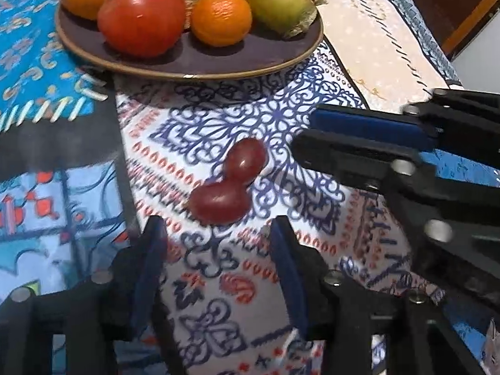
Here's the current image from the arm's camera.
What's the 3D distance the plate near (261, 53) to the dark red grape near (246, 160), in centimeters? 8 cm
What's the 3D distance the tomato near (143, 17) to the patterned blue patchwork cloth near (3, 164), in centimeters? 10 cm
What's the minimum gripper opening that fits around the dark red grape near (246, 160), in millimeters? 18 mm
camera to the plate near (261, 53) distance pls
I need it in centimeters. 17 cm
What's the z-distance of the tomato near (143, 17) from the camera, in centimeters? 12 cm
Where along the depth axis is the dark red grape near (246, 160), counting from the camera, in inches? 5 in
